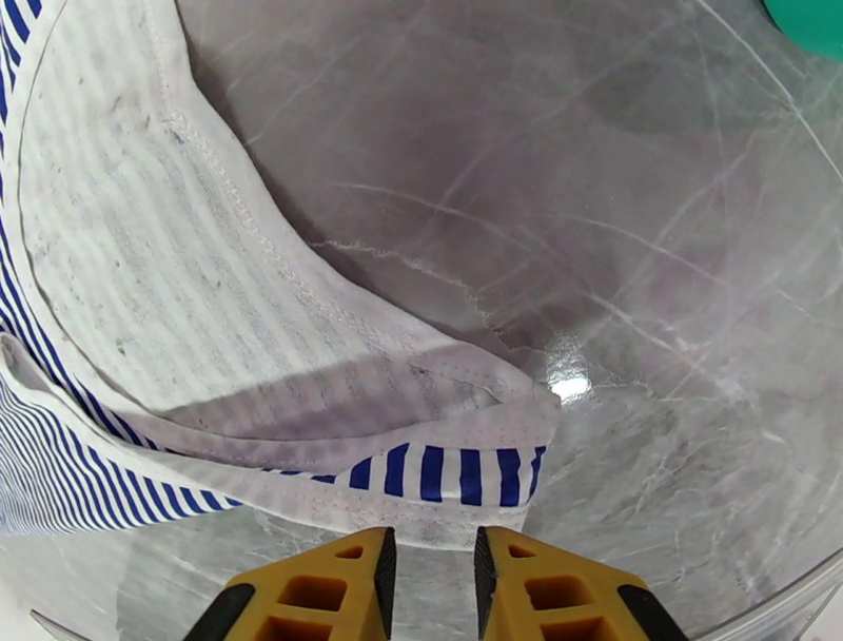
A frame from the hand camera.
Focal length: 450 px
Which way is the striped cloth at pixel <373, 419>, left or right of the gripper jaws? Left
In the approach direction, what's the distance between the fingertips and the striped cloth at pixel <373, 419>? 4.5 cm
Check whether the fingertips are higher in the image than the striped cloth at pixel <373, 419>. No
